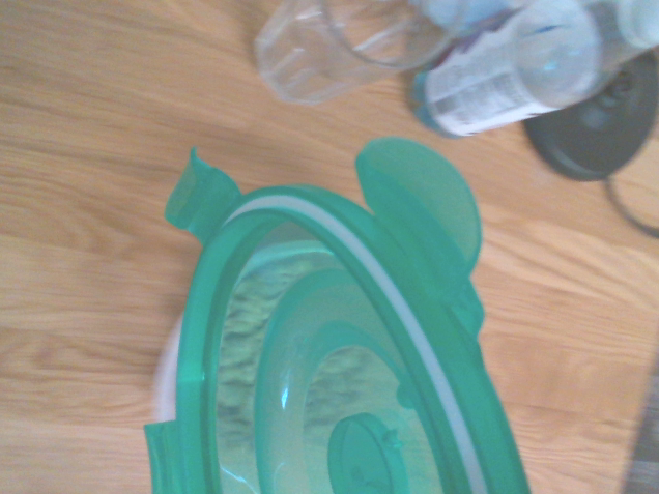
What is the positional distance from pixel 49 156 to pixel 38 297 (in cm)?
8.4

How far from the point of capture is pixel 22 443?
0.376 meters

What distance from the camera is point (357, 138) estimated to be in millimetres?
453

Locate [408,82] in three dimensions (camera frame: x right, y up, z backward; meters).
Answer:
(0.059, 0.122, -0.464)

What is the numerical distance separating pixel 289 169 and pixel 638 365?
0.389m

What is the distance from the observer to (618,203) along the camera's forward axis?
22.16 inches

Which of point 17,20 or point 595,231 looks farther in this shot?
point 595,231

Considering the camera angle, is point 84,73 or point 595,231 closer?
point 84,73

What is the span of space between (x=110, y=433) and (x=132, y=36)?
245mm

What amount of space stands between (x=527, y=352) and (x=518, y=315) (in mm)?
35

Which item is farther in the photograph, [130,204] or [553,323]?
[553,323]

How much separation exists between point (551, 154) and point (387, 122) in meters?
0.153

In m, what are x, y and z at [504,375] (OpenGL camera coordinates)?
(0.146, -0.108, -0.530)

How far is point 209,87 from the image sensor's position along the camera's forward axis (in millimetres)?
406

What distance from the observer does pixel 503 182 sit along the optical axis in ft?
1.672

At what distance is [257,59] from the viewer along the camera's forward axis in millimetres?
413

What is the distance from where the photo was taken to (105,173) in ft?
1.278

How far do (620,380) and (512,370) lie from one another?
0.126 metres

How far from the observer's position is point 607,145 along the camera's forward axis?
0.537 meters

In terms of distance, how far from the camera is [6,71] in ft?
1.173

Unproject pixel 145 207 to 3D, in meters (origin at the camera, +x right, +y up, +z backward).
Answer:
(-0.116, 0.025, -0.399)
